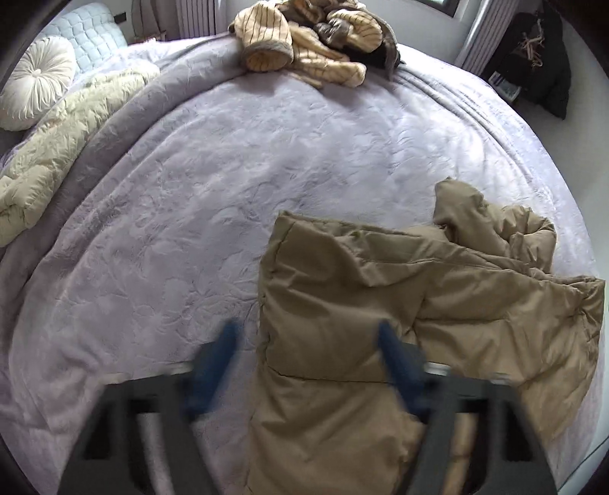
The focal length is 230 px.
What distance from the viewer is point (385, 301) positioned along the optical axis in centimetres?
17.2

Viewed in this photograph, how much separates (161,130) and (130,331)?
0.312 m

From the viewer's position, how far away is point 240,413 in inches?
6.57

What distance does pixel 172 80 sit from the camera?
28.2 centimetres

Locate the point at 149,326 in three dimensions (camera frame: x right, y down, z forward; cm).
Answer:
(-15.6, 6.5, 19.0)

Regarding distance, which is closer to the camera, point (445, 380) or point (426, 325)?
point (445, 380)

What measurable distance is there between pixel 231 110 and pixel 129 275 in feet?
1.005

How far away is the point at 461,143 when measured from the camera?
36.1 centimetres

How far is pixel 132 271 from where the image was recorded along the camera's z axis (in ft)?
0.690

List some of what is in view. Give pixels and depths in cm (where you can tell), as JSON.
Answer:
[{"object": "round white cushion", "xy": [34, 80]}, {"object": "tan puffer jacket", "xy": [400, 324]}, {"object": "lilac bed cover", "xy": [228, 171], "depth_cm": 27.2}, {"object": "cream duvet", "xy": [57, 152]}]

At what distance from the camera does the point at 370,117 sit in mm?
345

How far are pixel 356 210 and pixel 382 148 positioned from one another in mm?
134

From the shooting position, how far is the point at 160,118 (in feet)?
0.976

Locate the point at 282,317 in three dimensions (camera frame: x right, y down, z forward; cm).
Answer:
(-1.7, 4.2, 17.0)

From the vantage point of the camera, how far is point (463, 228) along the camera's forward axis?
0.645 ft

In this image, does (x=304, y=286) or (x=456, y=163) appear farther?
(x=456, y=163)

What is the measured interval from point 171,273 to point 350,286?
0.176m

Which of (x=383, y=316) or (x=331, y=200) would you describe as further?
(x=331, y=200)
